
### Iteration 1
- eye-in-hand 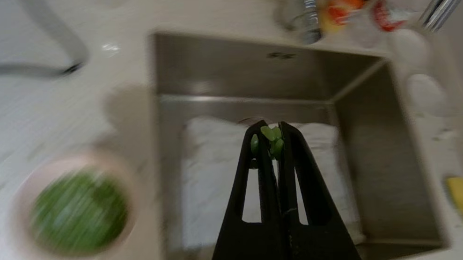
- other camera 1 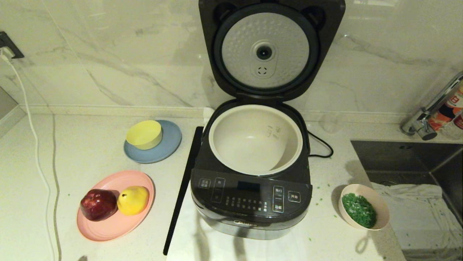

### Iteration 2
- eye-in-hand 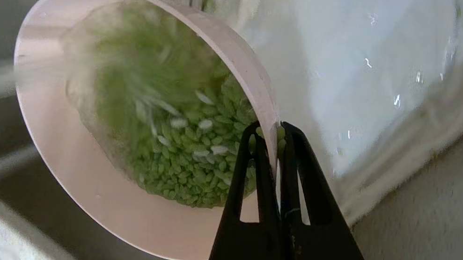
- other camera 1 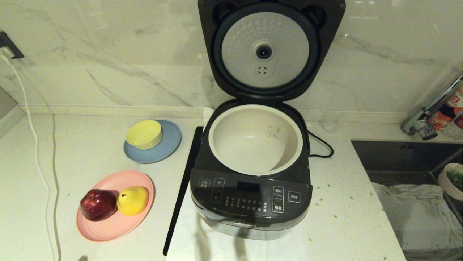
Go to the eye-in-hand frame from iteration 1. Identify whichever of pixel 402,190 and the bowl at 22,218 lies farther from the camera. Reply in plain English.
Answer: Pixel 402,190 is further.
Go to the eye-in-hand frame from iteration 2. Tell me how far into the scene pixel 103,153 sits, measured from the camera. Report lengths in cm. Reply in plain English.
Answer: Maybe 19.9 centimeters.
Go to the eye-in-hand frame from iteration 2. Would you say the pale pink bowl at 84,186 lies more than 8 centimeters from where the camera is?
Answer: Yes.
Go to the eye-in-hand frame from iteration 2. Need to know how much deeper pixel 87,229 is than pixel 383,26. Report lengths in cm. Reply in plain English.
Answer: 7.8 centimeters, approximately.
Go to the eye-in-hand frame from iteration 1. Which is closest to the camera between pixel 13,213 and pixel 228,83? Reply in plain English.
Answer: Should be pixel 13,213.
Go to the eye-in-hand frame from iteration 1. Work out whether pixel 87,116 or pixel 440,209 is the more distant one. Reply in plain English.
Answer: I think pixel 440,209.
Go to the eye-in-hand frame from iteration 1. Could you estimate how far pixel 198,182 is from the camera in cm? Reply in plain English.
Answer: Roughly 60.4 centimeters.
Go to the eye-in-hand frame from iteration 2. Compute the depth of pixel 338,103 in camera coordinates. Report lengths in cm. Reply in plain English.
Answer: I'd say 32.4 centimeters.
